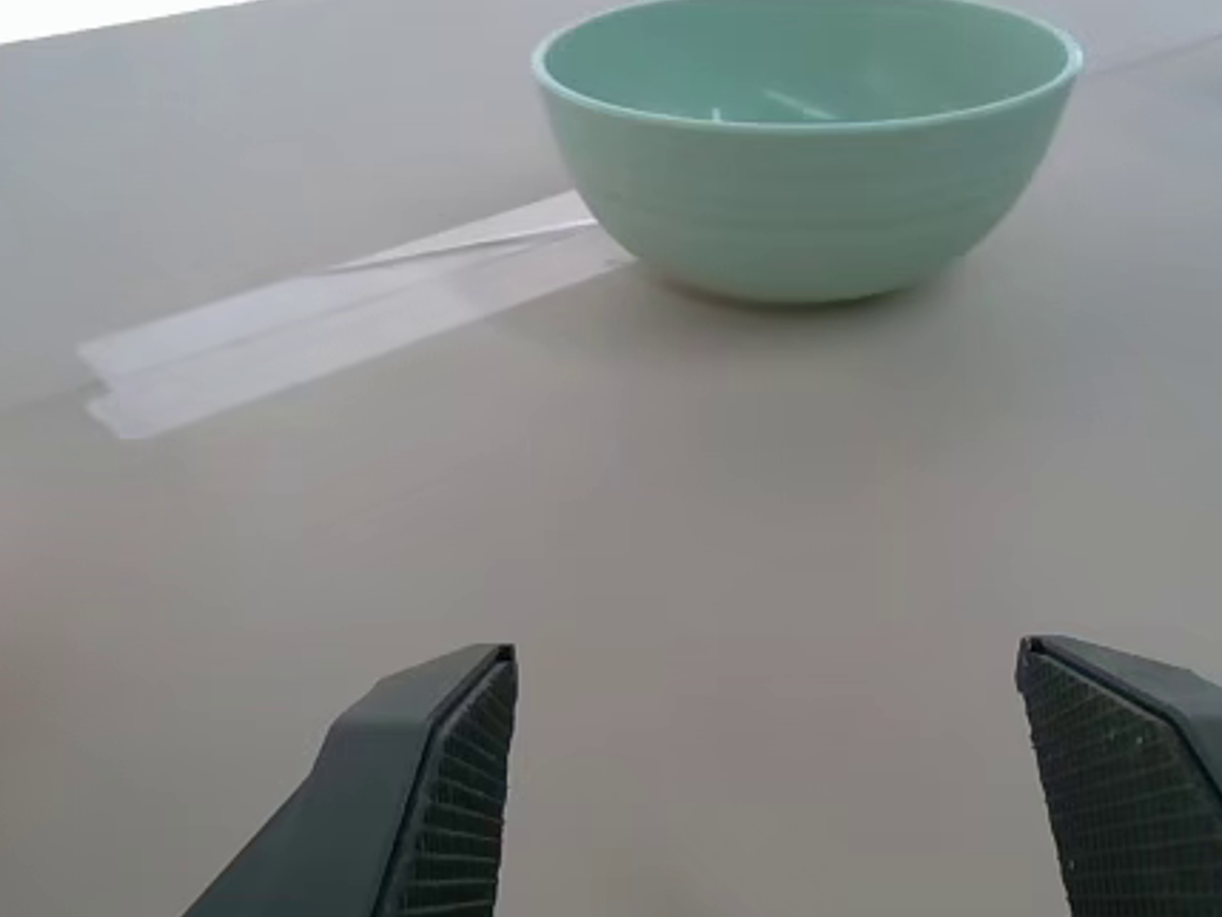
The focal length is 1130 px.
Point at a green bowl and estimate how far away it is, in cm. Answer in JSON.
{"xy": [898, 132], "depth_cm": 25.3}
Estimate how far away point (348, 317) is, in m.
0.326
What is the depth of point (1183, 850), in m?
0.072
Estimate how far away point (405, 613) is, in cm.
21.8
